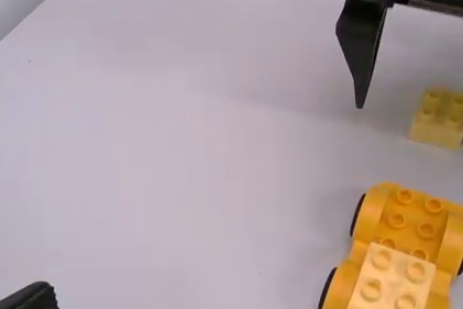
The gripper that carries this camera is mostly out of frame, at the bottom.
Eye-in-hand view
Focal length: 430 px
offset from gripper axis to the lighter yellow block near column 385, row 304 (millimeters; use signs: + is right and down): 53, 74
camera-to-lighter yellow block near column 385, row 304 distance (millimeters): 191
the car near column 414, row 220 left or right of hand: right
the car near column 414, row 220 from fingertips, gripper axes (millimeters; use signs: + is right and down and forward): 80, 65, 121
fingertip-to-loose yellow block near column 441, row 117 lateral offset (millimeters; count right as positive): 113
